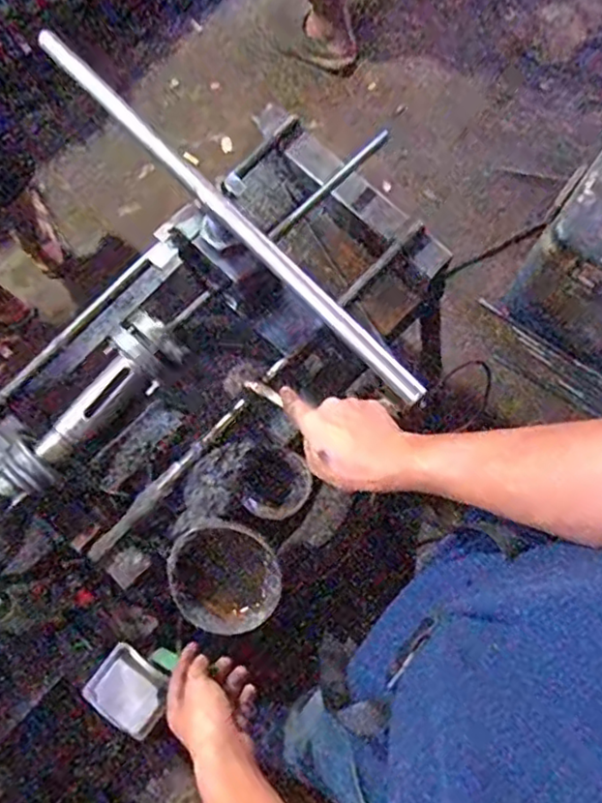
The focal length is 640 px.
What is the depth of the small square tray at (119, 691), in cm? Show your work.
Opposite edges: (99, 666), (162, 717)
Real span ≈ 9.0 cm
Span in pixels = √((162 − 99)² + (717 − 666)²) = 81 px
Distance = focal length × real span / span in pixels = 640 × 9.0 / 81 = 71.1 cm
